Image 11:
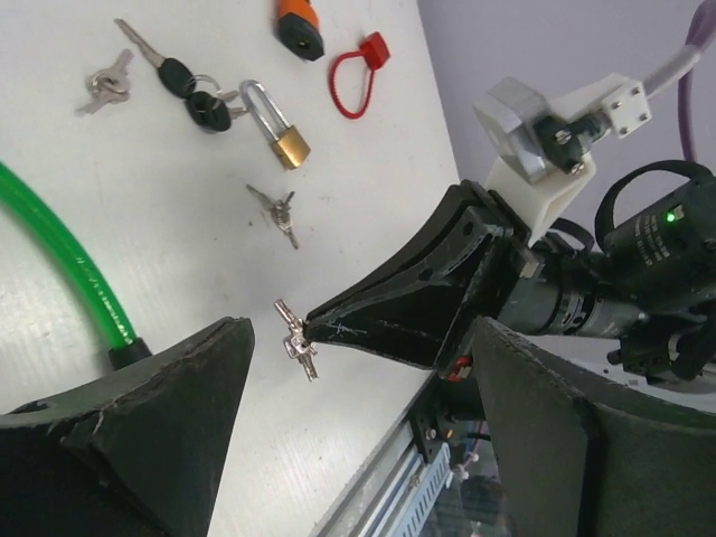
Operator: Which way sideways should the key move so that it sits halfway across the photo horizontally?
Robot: right
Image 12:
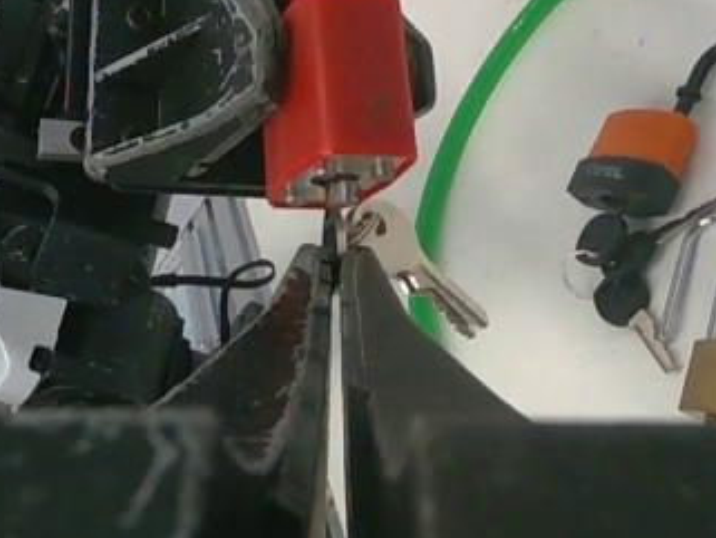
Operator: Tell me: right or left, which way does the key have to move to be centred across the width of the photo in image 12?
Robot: left
